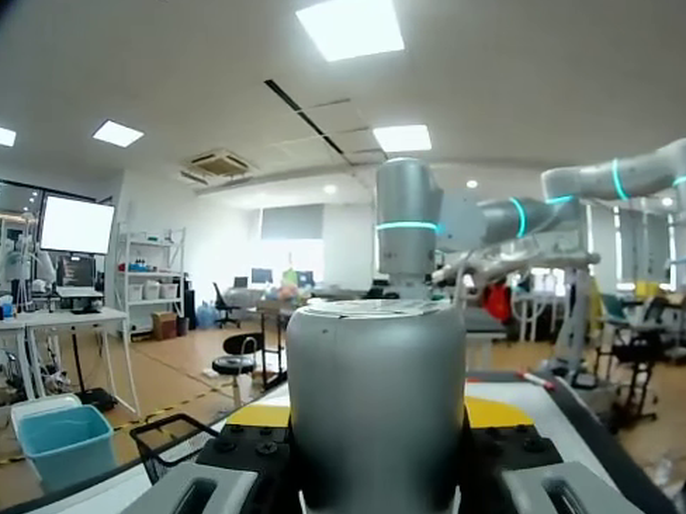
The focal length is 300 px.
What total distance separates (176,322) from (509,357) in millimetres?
4721

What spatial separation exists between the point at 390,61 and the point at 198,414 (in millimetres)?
2995

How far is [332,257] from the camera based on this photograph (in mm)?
5182

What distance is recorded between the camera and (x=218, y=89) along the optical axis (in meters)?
2.24

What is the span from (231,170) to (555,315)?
537.0 centimetres

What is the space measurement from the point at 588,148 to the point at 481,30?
2.32 meters

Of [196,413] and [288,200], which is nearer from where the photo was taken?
[196,413]

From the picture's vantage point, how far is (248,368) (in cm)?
174.4

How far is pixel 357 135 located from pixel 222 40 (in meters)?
2.00

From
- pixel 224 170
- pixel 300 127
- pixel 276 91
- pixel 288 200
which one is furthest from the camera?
pixel 288 200

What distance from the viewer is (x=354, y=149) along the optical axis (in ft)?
12.16

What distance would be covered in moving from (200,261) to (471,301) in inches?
187.65

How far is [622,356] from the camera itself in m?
1.46

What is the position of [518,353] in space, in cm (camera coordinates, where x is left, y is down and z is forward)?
(-218.9, 122.2, 315.9)

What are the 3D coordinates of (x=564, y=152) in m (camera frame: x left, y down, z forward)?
(-2.683, -1.370, 2.783)

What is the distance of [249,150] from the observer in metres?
3.69

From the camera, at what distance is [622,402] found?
4.098 feet

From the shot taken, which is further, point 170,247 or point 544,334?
point 170,247

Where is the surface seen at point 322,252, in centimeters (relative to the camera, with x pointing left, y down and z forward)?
(36.0, -8.7, 524.8)

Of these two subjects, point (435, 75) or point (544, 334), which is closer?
point (435, 75)

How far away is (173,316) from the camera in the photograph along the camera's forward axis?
398.0 cm

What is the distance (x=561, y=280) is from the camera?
3.79 metres

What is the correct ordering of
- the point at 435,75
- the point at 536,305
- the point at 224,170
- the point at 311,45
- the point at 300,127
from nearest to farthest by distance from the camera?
the point at 311,45, the point at 435,75, the point at 300,127, the point at 536,305, the point at 224,170
